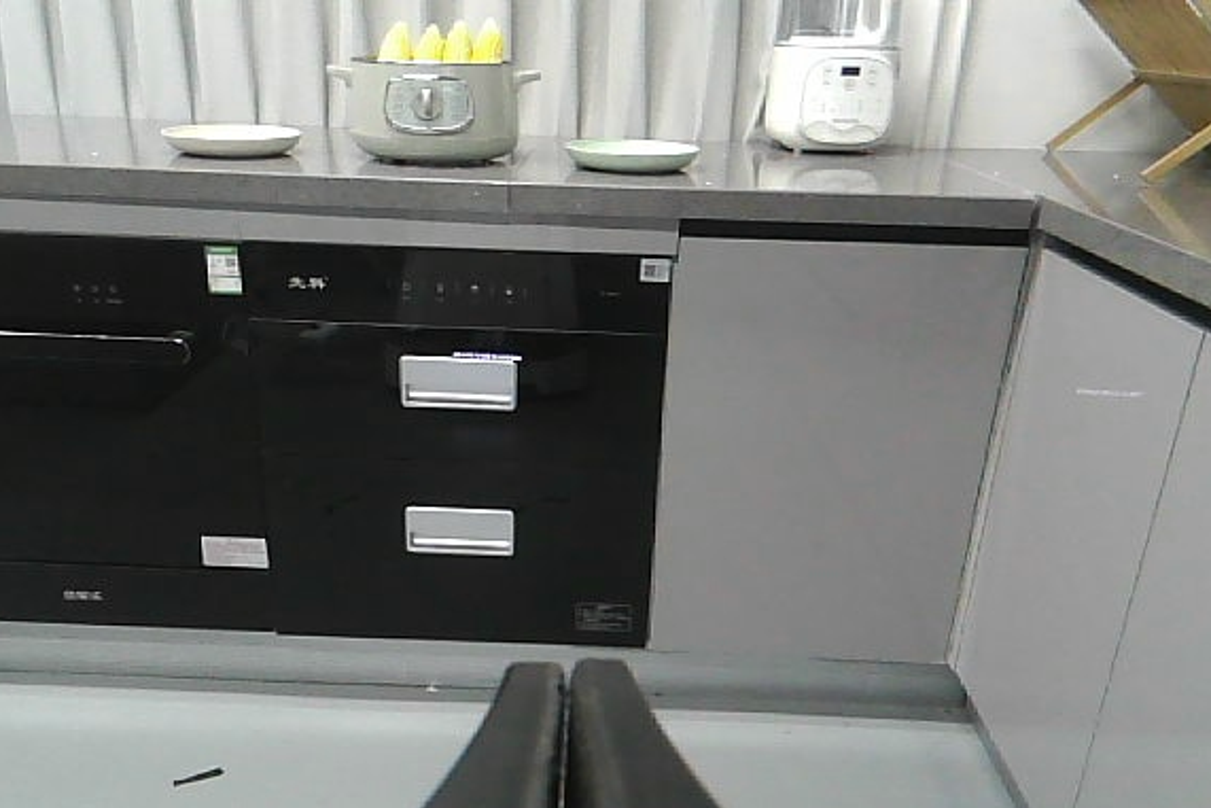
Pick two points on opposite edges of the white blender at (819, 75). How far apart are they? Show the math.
Physical span ≈ 20.2 cm
Edge pixels: (770, 75), (896, 75)
Span in pixels = 896 − 770 = 126 px
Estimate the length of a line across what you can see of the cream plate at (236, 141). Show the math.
Physical span ≈ 17.8 cm
Edge pixels: (168, 141), (297, 141)
Span in pixels = 297 − 168 = 129 px
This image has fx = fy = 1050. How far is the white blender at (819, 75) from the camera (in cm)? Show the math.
Depth = focal length × physical span / span in pixels = 1050 × 20.2 / 126 = 168.3 cm
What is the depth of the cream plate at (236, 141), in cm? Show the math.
Depth = focal length × physical span / span in pixels = 1050 × 17.8 / 129 = 144.9 cm
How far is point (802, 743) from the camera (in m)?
1.624
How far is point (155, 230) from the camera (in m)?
1.422
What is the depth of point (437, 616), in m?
1.662
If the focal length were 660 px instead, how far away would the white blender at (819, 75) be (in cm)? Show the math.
Depth = focal length × physical span / span in pixels = 660 × 20.2 / 126 = 105.8 cm
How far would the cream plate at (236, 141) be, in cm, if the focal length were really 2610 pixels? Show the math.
Depth = focal length × physical span / span in pixels = 2610 × 17.8 / 129 = 360.1 cm
